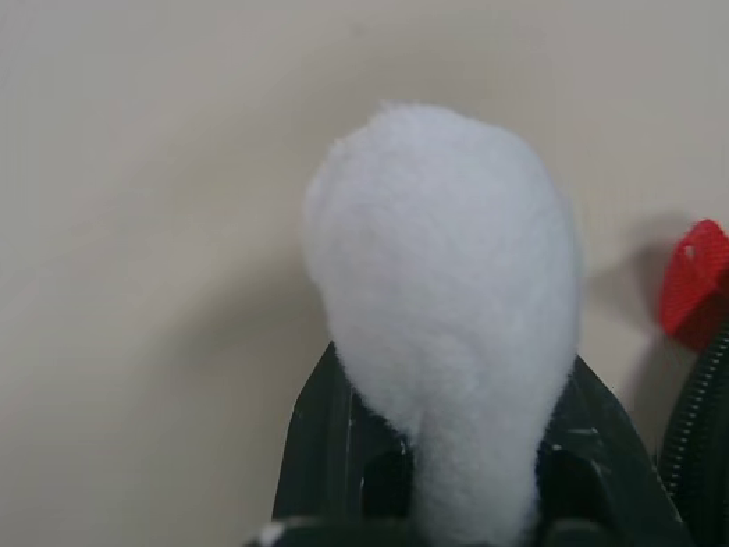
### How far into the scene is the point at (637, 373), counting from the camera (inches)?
approx. 4.6 inches

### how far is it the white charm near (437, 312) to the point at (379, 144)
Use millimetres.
approx. 23 millimetres

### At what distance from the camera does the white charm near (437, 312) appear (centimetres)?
approx. 5.9 centimetres

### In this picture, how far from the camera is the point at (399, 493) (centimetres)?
approx. 6.2 centimetres

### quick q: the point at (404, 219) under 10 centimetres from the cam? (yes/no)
yes

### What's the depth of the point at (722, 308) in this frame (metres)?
approx. 0.114 metres

